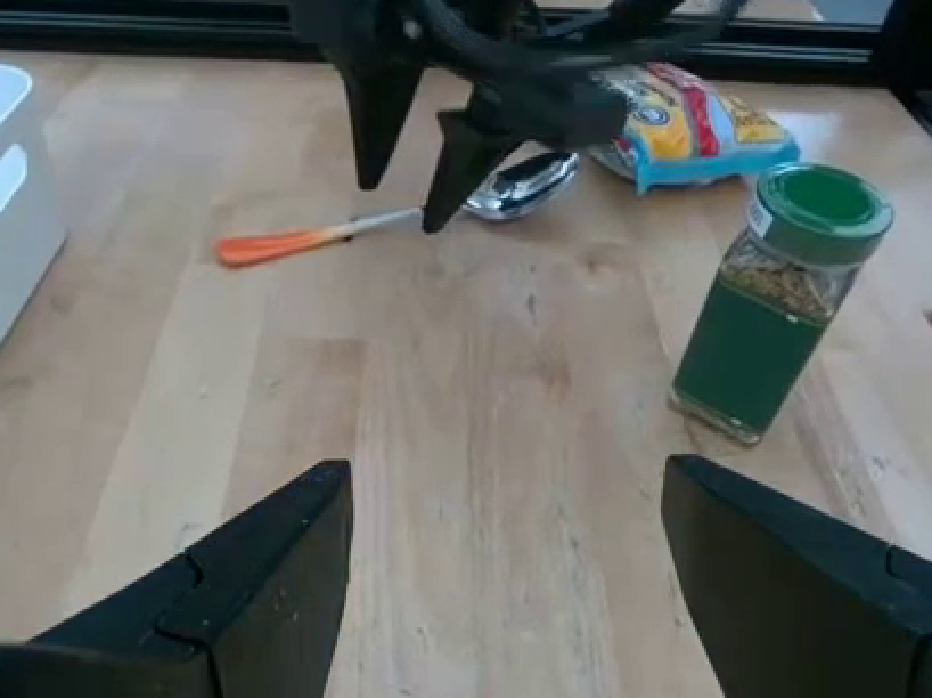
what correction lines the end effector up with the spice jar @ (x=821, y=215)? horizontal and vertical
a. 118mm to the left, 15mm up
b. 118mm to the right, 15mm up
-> b
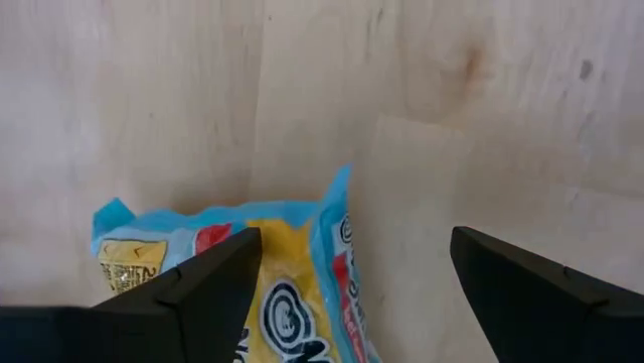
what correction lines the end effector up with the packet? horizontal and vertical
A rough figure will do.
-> 16mm to the left, 20mm down.
